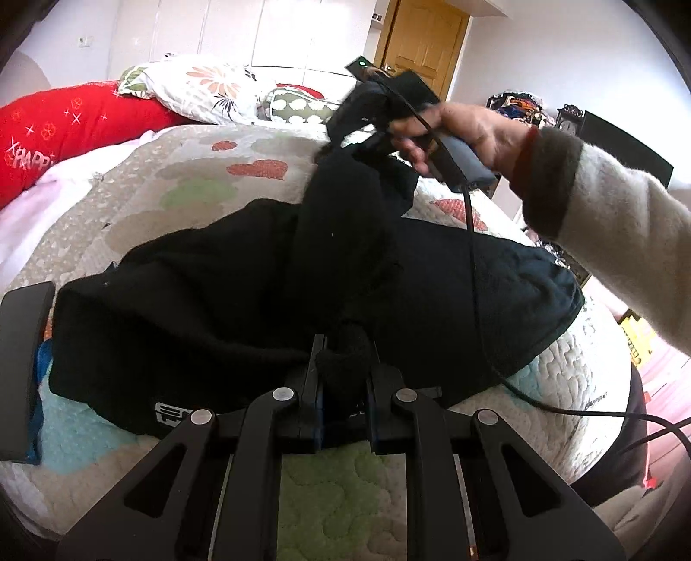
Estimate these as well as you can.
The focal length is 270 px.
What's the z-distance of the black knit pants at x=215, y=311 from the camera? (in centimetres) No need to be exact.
13
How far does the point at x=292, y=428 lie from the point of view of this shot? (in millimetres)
65
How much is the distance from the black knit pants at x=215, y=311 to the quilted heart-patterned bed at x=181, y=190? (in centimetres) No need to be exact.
23
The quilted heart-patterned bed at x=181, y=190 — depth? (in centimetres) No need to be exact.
27
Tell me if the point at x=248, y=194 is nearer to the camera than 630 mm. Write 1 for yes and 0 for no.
1
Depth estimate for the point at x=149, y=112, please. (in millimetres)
434
